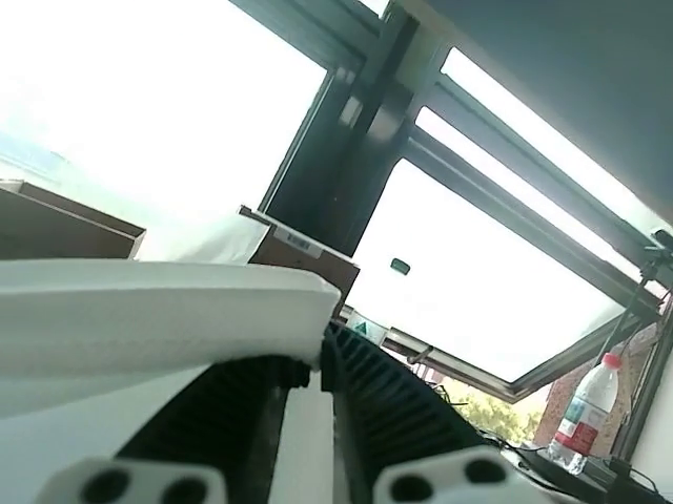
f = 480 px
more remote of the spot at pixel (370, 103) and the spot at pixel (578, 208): The spot at pixel (578, 208)
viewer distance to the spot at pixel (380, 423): 8.8 centimetres
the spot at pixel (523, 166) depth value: 112.3 centimetres
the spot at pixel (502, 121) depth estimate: 108.5 centimetres
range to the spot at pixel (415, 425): 8.8 centimetres
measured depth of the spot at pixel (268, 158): 103.2 centimetres
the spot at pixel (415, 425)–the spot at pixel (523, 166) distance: 114.3 centimetres
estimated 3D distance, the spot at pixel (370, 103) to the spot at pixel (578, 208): 59.1 centimetres
